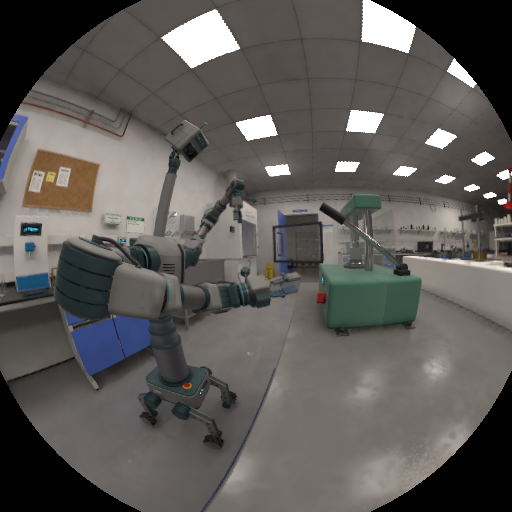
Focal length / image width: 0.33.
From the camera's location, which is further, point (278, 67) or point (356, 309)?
point (278, 67)

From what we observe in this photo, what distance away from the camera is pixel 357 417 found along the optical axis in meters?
0.113

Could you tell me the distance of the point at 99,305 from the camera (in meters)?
0.128

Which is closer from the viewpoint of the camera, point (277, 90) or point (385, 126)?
point (277, 90)

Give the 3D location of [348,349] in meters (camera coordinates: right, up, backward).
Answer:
(0.191, -0.193, -0.275)

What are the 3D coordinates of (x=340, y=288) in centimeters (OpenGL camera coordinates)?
(20.0, -7.7, -36.1)

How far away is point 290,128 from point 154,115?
2171 mm

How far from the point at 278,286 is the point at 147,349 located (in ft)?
12.101

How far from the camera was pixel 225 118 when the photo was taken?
194.3 centimetres

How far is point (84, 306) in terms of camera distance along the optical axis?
0.358 ft

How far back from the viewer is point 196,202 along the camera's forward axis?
317.8 centimetres

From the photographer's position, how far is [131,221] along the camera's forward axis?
177.4cm

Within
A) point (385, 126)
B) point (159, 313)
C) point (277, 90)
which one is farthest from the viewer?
point (385, 126)

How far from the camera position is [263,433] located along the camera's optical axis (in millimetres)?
118

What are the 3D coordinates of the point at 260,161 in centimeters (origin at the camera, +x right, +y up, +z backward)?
(10.4, 218.1, -348.2)

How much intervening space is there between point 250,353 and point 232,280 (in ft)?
6.474

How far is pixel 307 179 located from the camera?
449.1cm

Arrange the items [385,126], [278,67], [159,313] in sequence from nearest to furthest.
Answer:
[159,313]
[278,67]
[385,126]

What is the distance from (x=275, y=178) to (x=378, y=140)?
3.005 meters

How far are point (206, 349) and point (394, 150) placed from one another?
15.583 feet

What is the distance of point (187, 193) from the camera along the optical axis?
2889 millimetres

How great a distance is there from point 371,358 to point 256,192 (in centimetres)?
605.1

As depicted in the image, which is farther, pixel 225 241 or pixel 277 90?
pixel 225 241
